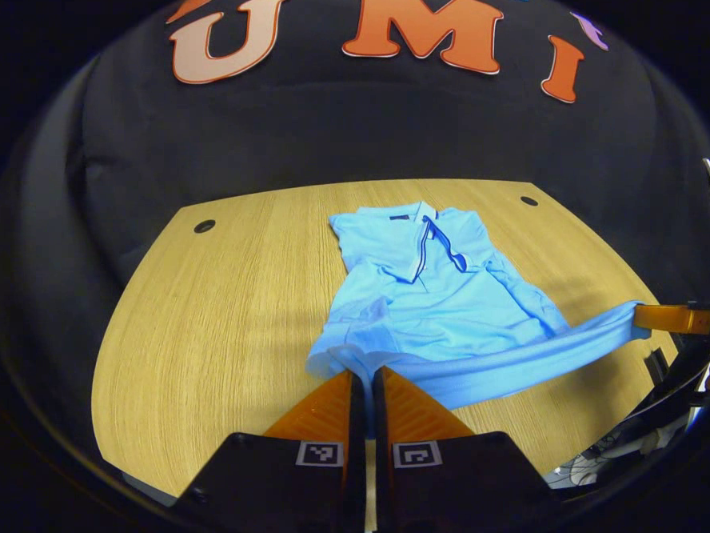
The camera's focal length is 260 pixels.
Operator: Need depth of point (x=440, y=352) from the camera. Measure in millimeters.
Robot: 268 millimeters
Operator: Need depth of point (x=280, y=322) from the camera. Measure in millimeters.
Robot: 321 millimeters
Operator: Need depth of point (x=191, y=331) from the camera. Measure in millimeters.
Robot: 302 millimeters
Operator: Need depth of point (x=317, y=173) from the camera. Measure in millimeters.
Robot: 613 millimeters
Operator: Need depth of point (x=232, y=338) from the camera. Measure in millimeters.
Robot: 299 millimeters
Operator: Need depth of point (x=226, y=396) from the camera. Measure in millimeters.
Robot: 234 millimeters
